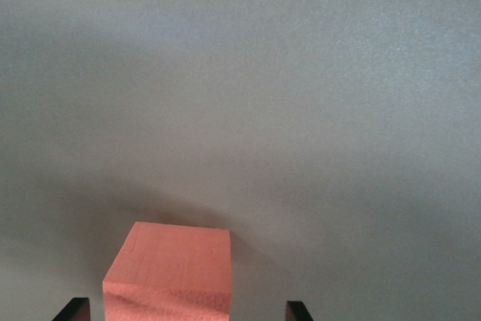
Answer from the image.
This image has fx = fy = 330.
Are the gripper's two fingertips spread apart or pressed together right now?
Spread apart
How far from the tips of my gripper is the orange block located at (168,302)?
Around 27 millimeters.
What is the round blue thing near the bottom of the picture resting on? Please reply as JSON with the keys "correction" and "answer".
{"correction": "The thing near the bottom is not round and blue; it is a reddish-orange block with flat sides.", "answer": "It is resting on a plain grey surface."}
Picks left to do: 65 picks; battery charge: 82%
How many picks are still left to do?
There are 65 picks left to do.
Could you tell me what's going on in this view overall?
A reddish-orange block sits on a plain grey surface, near the bottom of the view. The dark tips of a gripper poke in at the bottom edge, one on either side of it. The rest of the surface is empty apart from soft shadows and a faint sheen.
